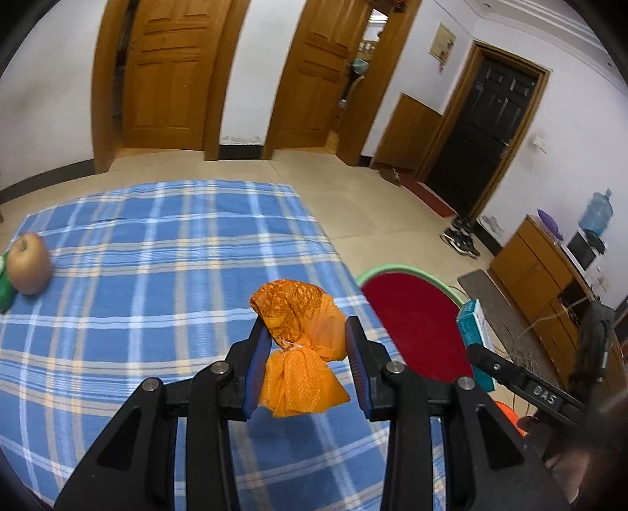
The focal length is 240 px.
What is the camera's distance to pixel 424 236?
1.641 m

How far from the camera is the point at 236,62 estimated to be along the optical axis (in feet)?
3.695

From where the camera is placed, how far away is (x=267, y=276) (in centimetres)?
26.8

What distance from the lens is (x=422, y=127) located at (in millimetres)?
2133

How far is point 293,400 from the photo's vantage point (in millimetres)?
88

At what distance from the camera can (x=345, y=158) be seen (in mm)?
2282

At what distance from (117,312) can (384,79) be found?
232.7 centimetres

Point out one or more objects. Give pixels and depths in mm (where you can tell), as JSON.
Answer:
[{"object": "bin", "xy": [416, 326]}, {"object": "box", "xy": [473, 326], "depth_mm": 181}, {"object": "blue plaid tablecloth", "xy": [157, 255], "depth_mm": 238}, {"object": "apple", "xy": [30, 263]}, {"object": "crumpled orange net bag", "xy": [302, 334]}]

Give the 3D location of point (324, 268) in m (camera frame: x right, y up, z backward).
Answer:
(0.017, -0.010, -0.301)

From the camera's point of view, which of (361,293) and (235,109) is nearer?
(361,293)

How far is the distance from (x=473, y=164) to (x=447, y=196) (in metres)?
0.526

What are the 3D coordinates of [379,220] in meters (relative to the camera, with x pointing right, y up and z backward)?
(0.471, 0.269, -1.602)

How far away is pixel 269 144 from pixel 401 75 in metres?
1.396

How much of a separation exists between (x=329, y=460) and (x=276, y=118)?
192.9 cm

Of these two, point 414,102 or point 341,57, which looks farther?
point 414,102

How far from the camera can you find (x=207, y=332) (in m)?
0.199

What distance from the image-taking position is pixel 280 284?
4.69 inches
